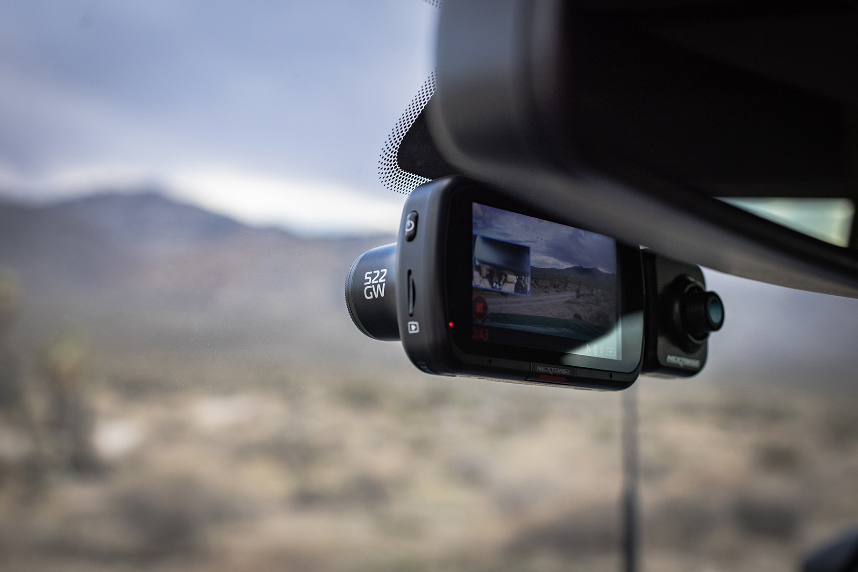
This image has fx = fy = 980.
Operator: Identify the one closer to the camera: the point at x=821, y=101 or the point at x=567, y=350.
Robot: the point at x=567, y=350
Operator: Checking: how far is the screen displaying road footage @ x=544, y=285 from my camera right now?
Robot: 10.1 inches
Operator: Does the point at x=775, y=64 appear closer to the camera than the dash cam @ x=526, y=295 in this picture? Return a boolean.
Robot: false
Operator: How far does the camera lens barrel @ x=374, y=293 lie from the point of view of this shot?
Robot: 10.3 inches
